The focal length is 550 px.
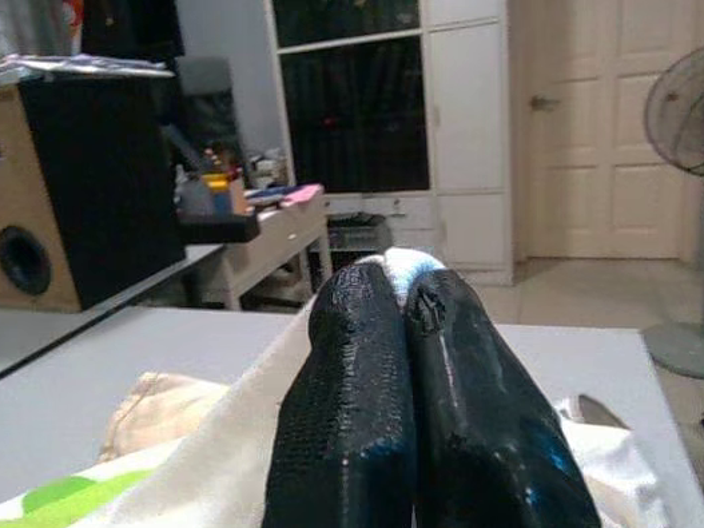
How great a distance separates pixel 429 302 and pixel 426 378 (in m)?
0.015

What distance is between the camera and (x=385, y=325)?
74 mm

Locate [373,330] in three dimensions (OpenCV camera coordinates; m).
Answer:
(0.003, 0.009, 0.072)

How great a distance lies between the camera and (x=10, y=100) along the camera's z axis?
76.0 cm

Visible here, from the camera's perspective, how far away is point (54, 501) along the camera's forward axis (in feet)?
1.054

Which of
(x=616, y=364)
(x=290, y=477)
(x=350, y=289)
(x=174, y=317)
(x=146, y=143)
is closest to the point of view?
(x=290, y=477)

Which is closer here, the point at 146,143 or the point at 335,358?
the point at 335,358

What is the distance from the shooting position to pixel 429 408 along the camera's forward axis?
0.207 feet

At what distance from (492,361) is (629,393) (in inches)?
19.88

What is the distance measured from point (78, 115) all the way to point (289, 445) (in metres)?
0.896

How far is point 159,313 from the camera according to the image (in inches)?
31.77

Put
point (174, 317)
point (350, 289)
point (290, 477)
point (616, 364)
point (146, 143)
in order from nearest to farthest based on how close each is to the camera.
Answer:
1. point (290, 477)
2. point (350, 289)
3. point (616, 364)
4. point (174, 317)
5. point (146, 143)

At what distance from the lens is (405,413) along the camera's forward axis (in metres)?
0.062

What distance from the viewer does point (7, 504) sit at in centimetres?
32.2

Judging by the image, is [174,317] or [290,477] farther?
[174,317]

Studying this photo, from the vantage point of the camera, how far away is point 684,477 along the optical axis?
397mm

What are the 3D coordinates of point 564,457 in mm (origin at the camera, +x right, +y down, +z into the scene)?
(24, 22, 61)

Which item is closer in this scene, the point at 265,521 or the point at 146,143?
the point at 265,521

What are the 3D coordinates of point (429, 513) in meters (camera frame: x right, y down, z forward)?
(0.009, 0.029, 0.064)

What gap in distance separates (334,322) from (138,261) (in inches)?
36.54

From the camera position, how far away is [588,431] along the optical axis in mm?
342

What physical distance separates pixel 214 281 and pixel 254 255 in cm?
12.1

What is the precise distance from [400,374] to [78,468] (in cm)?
49.7
